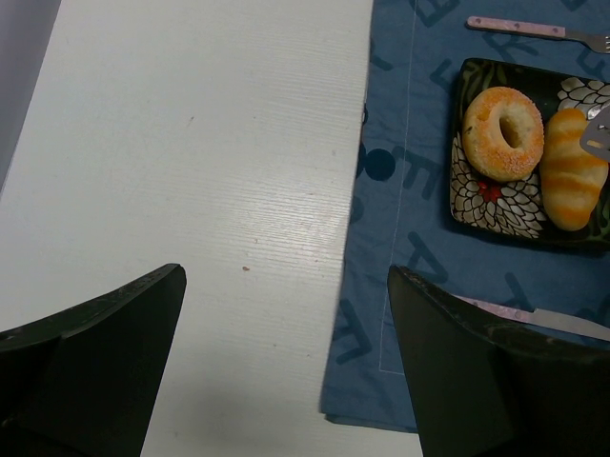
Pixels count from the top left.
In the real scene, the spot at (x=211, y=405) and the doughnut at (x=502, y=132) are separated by 40.0 cm, point to point.
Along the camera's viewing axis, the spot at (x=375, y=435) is 35.4 cm out.
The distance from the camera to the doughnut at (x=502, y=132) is 38.8 cm.
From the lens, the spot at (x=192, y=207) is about 37.9 cm away.
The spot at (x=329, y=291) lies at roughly 37.3 cm from the camera.
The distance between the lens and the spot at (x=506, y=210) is 39.0 cm.
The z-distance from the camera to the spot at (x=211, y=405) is 34.9 cm.
